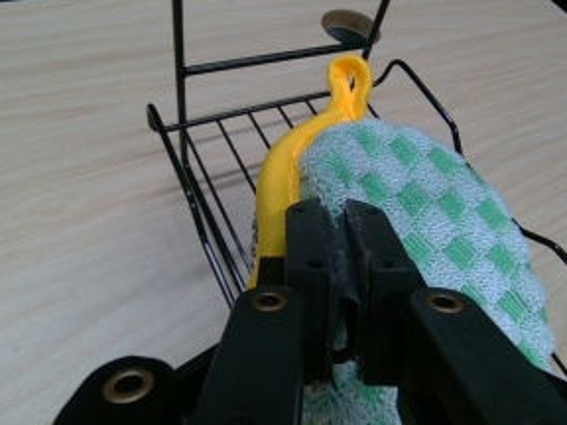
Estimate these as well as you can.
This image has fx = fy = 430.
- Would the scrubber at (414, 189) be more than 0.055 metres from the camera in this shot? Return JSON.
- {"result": true}
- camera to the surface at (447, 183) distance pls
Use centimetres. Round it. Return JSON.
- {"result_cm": 14}
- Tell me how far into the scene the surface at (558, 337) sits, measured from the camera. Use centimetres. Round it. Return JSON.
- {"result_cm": 22}
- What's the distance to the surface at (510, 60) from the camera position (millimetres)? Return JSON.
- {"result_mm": 359}
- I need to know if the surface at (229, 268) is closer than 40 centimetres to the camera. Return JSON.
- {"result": true}
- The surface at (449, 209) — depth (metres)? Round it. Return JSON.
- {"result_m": 0.13}
